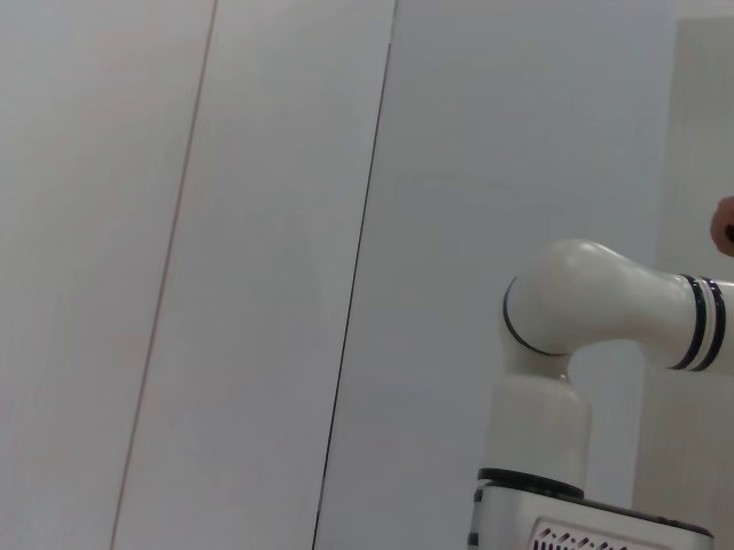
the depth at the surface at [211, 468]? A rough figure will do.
68 centimetres.
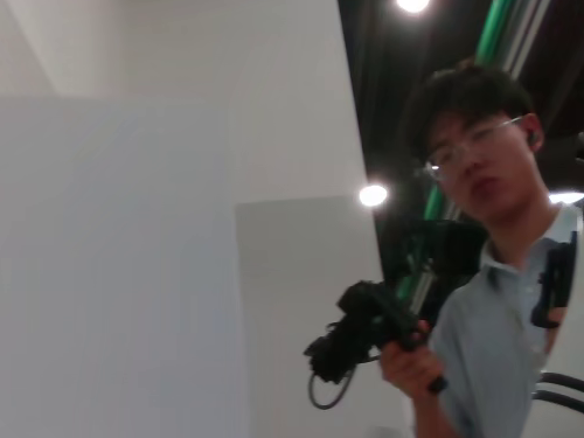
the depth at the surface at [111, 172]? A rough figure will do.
104 centimetres.
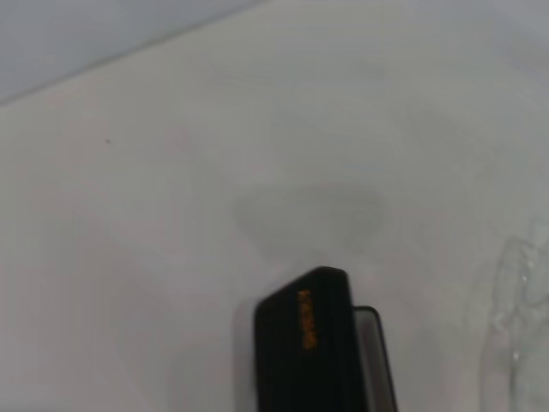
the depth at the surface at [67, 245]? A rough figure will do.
33 centimetres.
